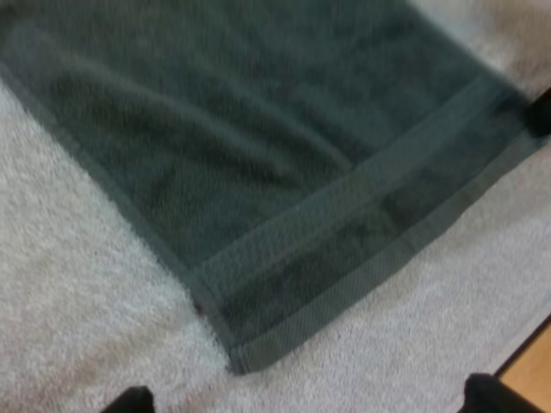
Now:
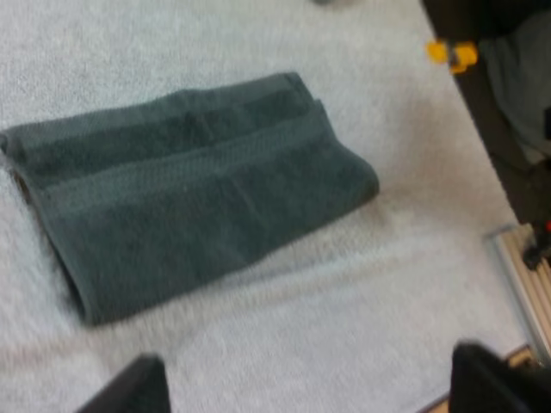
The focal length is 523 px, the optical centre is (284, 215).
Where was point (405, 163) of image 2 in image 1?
out of view
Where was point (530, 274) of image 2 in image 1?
out of view
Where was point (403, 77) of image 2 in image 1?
out of view
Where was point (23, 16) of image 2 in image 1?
out of view
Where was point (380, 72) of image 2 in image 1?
out of view
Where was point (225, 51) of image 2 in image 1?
out of view
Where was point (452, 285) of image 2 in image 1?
out of view
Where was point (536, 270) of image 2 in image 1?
out of view
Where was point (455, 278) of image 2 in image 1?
out of view
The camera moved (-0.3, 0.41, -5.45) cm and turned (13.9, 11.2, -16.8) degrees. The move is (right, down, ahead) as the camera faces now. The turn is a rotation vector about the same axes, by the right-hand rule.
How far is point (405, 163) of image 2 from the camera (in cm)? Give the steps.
In image 1: out of view, so can't triangulate
Depth ≈ 57.2 cm
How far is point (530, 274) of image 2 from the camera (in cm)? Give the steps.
In image 1: out of view, so can't triangulate
Depth ≈ 64.0 cm
